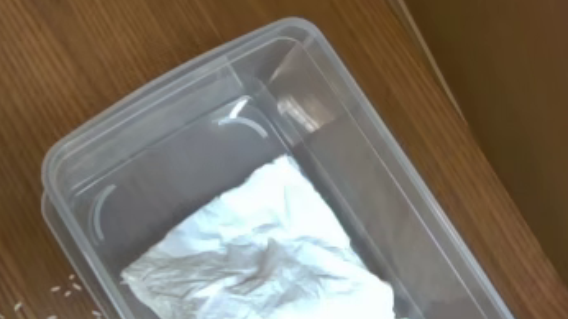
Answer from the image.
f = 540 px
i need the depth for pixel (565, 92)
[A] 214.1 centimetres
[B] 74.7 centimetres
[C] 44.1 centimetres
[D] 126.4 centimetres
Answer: C
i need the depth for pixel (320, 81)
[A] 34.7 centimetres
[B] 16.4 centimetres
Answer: A
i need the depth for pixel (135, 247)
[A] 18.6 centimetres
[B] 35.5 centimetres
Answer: B
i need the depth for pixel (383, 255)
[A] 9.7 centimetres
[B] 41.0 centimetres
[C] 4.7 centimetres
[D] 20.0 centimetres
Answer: B
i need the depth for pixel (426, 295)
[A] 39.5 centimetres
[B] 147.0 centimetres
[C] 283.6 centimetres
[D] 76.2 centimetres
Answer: A
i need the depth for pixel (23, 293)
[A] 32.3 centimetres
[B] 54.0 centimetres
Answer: A
